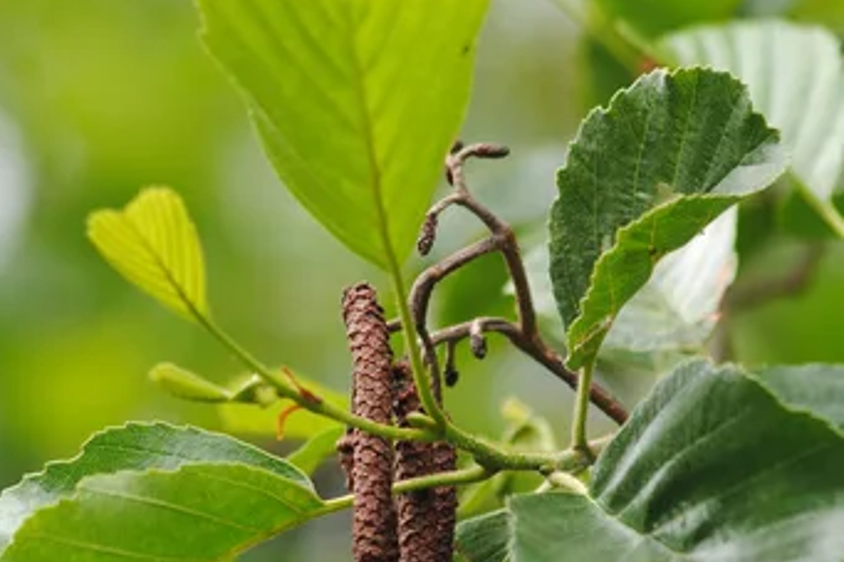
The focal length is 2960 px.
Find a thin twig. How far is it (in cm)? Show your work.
Position in the image: (538, 357)
Opposite edges: (451, 325), (627, 412)
Size in the image = √((627 − 451)² + (412 − 325)²) = 196 px
True size ≈ 2.9 cm
Distance = focal length × true size / size in the image = 2960 × 2.9 / 196 = 43.8 cm
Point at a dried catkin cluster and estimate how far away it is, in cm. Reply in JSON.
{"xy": [404, 516], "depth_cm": 40.9}
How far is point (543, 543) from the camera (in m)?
0.380
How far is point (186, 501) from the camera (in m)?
0.409
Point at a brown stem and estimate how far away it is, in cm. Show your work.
Position in the image: (518, 278)
Opposite edges: (446, 159), (617, 424)
Size in the image = √((617 − 446)² + (424 − 159)²) = 315 px
True size ≈ 4.6 cm
Distance = focal length × true size / size in the image = 2960 × 4.6 / 315 = 43.2 cm
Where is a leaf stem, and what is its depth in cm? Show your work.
Position in the image: (300, 389)
Opposite edges: (194, 315), (429, 439)
Size in the image = √((429 − 194)² + (439 − 315)²) = 266 px
True size ≈ 3.7 cm
Distance = focal length × true size / size in the image = 2960 × 3.7 / 266 = 41.2 cm
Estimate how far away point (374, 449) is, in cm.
41.1
